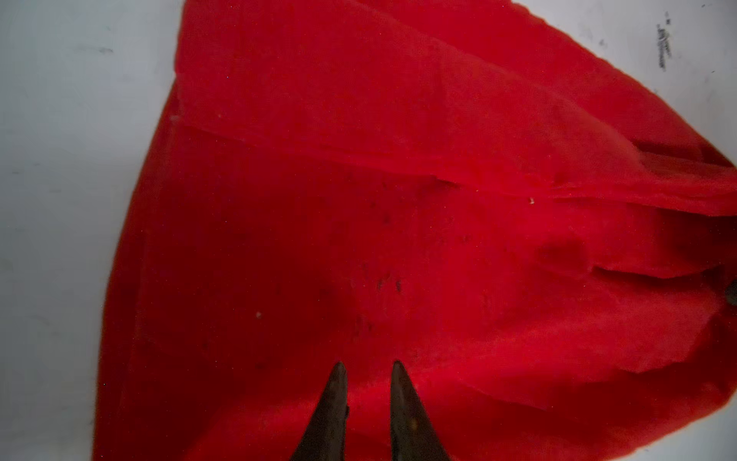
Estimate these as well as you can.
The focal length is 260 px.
please estimate depth for the red shorts at pixel x=398, y=200
Tell me briefly. Answer: About 13.8 centimeters from the camera.
Would you say the spot at pixel x=292, y=371 or the spot at pixel x=576, y=144 is farther from the camera? Answer in a sentence. Answer: The spot at pixel x=576, y=144 is further.
Not the pixel distance, the real one: how far is the spot at pixel x=163, y=116 from the red shorts at pixel x=398, y=200? Answer in a sentence. Answer: I'd say 11.4 centimeters.
